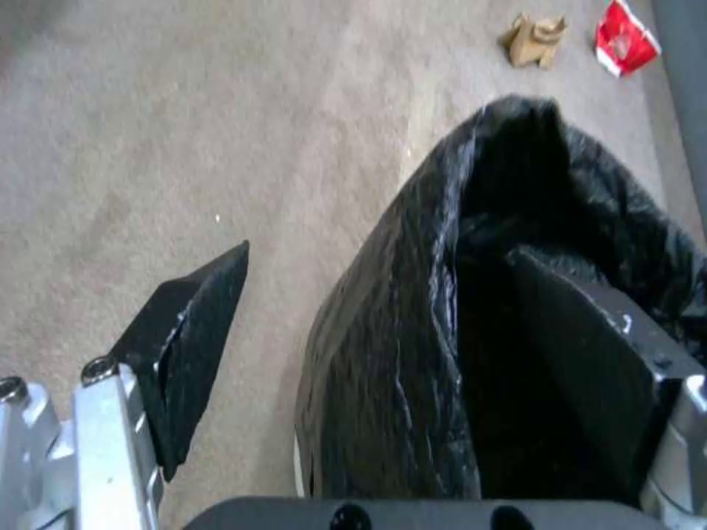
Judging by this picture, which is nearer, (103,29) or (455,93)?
(103,29)

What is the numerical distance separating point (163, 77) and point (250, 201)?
6.39 inches

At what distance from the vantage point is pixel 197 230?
0.398 m

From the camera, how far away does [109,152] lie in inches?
15.33

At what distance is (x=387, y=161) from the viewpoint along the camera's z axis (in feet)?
1.757

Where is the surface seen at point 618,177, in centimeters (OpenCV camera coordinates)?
(16.9, -4.1, 22.7)

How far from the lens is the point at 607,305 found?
0.265 feet

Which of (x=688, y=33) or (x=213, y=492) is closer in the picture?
(x=213, y=492)

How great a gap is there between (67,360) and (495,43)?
0.827m

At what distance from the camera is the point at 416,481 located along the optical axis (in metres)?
0.116

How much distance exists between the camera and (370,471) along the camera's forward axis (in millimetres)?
141

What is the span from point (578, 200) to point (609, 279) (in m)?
0.057

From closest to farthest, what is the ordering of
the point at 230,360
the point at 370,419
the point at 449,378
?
the point at 449,378 < the point at 370,419 < the point at 230,360

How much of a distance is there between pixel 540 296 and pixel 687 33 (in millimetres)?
1419

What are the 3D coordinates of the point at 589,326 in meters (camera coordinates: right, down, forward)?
(0.055, 0.011, 0.083)

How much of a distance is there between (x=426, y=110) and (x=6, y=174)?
543 mm

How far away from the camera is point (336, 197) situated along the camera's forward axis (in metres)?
0.481

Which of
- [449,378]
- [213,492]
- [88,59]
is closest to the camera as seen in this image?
[449,378]

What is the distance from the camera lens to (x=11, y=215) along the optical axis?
0.335m

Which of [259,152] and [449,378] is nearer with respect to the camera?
[449,378]

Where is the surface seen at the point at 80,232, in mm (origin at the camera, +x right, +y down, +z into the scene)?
(-272, -22, 353)

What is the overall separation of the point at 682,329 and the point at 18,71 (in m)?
0.620

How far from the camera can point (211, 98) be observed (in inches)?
18.08
